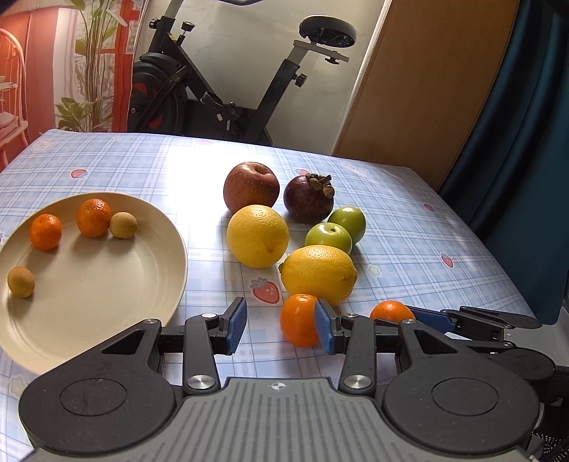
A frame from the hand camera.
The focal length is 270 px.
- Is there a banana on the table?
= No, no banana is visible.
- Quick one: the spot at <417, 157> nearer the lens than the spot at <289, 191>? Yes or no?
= no
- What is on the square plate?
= The plate is actually round, and it holds small orange and brown fruits.
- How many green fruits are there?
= There are two green fruits.
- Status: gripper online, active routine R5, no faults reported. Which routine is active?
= Routine R5
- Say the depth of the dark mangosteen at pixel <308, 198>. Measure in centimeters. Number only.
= 29.7
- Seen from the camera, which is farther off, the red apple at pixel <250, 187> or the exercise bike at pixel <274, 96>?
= exercise bike
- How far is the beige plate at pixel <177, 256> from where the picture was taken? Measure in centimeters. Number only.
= 21.4
